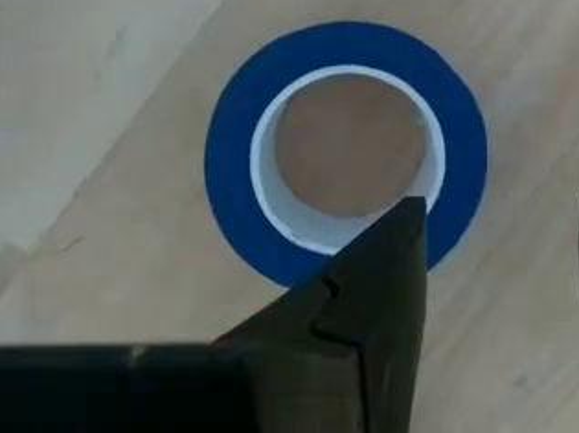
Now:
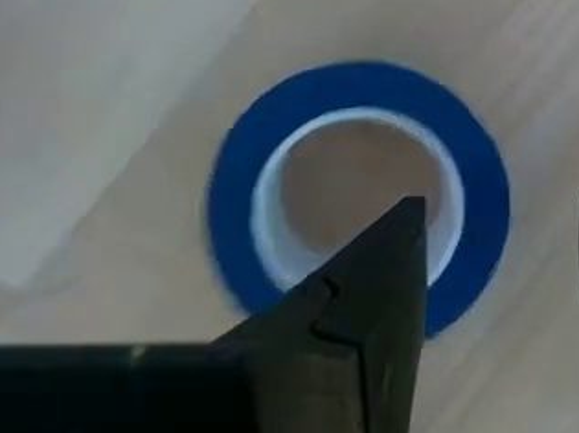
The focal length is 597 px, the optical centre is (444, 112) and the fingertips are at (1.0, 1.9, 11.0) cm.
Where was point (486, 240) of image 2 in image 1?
[467, 188]
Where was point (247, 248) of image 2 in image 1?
[246, 203]
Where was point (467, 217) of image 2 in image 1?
[448, 165]
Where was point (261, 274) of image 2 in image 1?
[259, 223]
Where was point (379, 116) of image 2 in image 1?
[363, 71]
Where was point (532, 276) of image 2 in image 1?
[511, 224]
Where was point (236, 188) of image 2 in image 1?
[231, 146]
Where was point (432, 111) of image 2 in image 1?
[413, 66]
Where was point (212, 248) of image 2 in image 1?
[212, 201]
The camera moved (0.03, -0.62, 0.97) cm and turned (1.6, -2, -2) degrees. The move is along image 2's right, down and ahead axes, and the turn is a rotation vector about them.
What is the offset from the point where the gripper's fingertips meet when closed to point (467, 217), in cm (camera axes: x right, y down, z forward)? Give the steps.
Same point in image 1: (448, 165)
Lens distortion: small
Without the rotation = (448, 165) rotated by (-1.6, 2, 2) degrees = (467, 182)
Parallax in y = 182 − 217 = -35 px
Pixels from centre = 182 − 112 = 70 px
Depth = (focal length × move down − pixels from centre × move ahead) ÷ parallax = (597 × (-0.62) − 70 × 0.97) ÷ (-35) = (-370.14 − 67.9) ÷ (-35) = -438.04 ÷ (-35) = 12.5 cm
Right of the camera = (x − centre x) × depth ÷ focal length = (467 − 444) × 12.5 ÷ 597 = 0.5 cm
Down from the camera = (y − centre y) × depth ÷ focal length = (217 − 112) × 12.5 ÷ 597 = 2.2 cm
Offset = (right, down, depth) − fingertips = (0.5, 2.2, 12.5) − (1.0, 1.9, 11.0) = (-0.5, 0.3, 1.5) cm
Would the fingertips close on that exact spot? maybe
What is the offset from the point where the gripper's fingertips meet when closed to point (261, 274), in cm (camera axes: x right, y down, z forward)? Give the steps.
Same point in image 1: (259, 223)
Lens distortion: small
Without the rotation = (259, 223) rotated by (-1.6, 2, 2) degrees = (277, 233)
Parallax in y = 233 − 274 = -41 px
Pixels from centre = 233 − 112 = 121 px
Depth = (focal length × move down − pixels from centre × move ahead) ÷ parallax = (597 × (-0.62) − 121 × 0.97) ÷ (-41) = (-370.14 − 117.37) ÷ (-41) = -487.51 ÷ (-41) = 11.9 cm
Right of the camera = (x − centre x) × depth ÷ focal length = (261 − 444) × 11.9 ÷ 597 = -3.6 cm
Down from the camera = (y − centre y) × depth ÷ focal length = (274 − 112) × 11.9 ÷ 597 = 3.2 cm
Offset = (right, down, depth) − fingertips = (-3.6, 3.2, 11.9) − (1.0, 1.9, 11.0) = (-4.6, 1.3, 0.9) cm
Would the fingertips close on that exact spot? maybe
